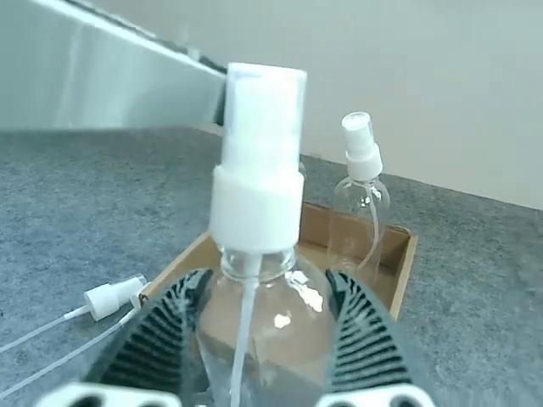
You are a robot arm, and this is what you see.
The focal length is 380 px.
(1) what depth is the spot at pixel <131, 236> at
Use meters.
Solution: 0.360 m
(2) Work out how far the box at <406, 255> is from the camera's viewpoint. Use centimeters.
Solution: 28.7 cm
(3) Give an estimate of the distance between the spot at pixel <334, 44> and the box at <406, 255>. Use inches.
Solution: 10.4 in
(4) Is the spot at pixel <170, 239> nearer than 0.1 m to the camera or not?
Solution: no
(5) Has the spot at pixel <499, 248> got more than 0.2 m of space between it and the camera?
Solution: yes
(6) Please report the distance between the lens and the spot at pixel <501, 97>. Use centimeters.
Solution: 38.6 cm
